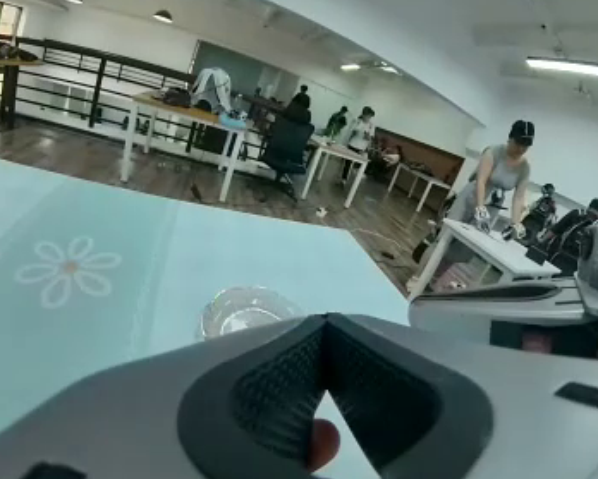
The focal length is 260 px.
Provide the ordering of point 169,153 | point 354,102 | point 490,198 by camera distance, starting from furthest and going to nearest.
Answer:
point 354,102 > point 169,153 > point 490,198

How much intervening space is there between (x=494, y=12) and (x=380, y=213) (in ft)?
10.418

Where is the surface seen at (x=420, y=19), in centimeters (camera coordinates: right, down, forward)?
(158.1, -283.6, 242.8)

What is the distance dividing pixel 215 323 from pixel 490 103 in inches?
198.85

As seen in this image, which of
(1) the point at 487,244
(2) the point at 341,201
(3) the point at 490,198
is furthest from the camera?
(2) the point at 341,201

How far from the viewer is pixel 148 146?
2410mm

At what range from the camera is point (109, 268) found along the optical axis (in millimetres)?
351

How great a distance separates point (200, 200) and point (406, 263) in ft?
6.411

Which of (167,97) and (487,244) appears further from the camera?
(167,97)

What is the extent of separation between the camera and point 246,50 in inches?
161.75

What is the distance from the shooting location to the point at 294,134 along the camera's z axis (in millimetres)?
2686

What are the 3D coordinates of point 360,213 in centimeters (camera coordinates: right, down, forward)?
(77.2, -31.8, 321.8)

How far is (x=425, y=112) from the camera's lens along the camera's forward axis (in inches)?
176.70

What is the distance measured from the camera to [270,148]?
2626mm

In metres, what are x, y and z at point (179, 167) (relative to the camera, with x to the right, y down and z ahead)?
(-1.224, -0.702, 2.454)

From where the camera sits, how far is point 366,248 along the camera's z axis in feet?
7.917

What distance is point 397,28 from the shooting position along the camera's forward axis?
2.448 metres

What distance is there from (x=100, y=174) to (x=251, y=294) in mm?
2137

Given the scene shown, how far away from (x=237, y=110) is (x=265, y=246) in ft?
6.381

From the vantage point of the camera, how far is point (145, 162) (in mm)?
2259

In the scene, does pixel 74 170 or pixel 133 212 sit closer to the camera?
pixel 133 212

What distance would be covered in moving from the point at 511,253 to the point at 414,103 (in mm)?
4511

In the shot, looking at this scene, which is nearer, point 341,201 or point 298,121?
point 298,121
